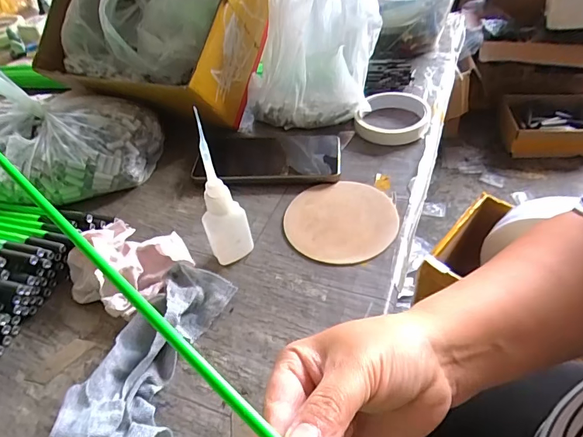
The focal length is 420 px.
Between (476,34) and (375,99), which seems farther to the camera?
(476,34)

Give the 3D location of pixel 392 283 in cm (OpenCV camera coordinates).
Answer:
(8.4, 5.4, 34.8)

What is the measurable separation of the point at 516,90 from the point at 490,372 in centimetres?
142.2

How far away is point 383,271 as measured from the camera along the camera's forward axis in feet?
1.168

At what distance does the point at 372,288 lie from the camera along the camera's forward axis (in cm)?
34.6

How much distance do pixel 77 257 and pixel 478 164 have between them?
1389 mm

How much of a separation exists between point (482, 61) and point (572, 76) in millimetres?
330

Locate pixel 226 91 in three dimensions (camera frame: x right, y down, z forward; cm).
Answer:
(-7.4, -14.3, 47.0)

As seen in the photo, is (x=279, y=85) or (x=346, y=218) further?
(x=279, y=85)

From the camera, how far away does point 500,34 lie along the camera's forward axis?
136.7 cm

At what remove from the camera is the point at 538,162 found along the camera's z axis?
1423 millimetres

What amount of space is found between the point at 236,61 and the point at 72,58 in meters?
0.188

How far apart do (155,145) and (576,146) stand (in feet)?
4.657

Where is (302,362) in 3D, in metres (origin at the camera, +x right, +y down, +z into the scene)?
(0.005, 0.075, 0.216)

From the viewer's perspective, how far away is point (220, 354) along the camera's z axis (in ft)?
1.046

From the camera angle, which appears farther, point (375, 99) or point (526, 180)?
point (526, 180)

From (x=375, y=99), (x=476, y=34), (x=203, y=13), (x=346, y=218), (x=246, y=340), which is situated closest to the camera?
(x=246, y=340)

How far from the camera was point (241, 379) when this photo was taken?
303 millimetres

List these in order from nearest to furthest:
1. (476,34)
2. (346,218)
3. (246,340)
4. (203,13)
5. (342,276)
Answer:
(246,340) < (342,276) < (346,218) < (203,13) < (476,34)

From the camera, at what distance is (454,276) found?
806 mm

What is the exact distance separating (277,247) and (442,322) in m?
0.183

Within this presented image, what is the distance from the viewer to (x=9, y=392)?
310 millimetres

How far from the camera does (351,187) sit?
0.432 meters
